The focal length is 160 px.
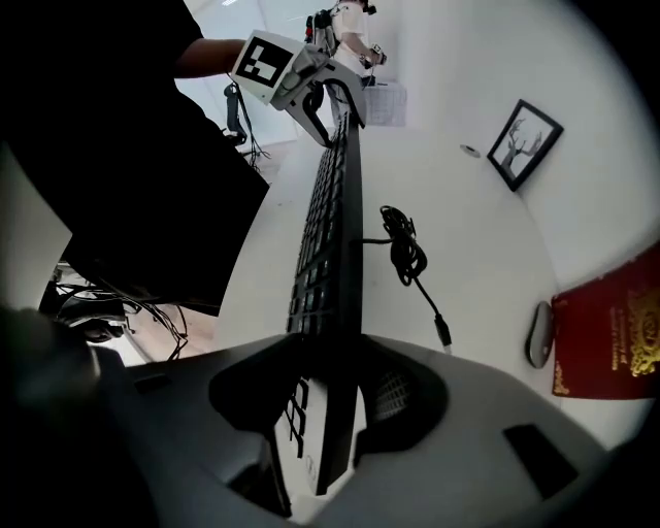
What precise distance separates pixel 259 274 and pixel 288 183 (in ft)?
0.661

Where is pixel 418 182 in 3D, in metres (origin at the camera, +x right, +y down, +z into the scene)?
(0.168, -0.152, 0.258)

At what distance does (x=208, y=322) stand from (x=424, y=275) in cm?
155.0

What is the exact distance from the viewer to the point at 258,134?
75.65 inches

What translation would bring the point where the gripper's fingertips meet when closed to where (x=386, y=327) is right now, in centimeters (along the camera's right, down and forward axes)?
(7.0, 2.3, 5.9)

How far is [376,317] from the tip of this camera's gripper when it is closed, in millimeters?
90

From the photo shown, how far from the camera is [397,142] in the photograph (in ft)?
1.088

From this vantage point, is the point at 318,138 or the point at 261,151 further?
the point at 261,151

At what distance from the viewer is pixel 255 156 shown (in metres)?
1.958

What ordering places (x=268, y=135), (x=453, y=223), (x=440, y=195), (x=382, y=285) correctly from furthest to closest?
(x=268, y=135)
(x=440, y=195)
(x=453, y=223)
(x=382, y=285)

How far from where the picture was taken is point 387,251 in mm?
206

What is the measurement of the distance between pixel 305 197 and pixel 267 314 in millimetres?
206

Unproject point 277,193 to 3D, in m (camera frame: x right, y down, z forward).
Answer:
(-0.106, -0.135, 0.289)

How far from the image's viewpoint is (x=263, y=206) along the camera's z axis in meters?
0.277

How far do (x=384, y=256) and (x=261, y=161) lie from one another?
239.0 centimetres

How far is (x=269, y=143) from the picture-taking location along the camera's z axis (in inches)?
80.07

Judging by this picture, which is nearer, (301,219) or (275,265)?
(275,265)

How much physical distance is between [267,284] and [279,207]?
14.3 cm

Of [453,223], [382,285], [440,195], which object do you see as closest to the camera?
[382,285]

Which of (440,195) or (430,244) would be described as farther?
(440,195)

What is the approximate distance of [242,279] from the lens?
21.5 cm

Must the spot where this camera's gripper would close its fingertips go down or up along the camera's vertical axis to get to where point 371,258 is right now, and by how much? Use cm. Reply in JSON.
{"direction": "up", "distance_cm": 5.7}

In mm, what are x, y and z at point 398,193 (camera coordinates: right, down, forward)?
(120, -119, 250)

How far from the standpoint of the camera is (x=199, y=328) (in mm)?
1065

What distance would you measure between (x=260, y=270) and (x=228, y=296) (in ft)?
0.211

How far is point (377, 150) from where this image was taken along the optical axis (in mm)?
321

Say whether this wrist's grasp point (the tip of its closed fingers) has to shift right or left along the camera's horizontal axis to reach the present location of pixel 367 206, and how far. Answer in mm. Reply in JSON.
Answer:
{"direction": "right", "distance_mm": 68}
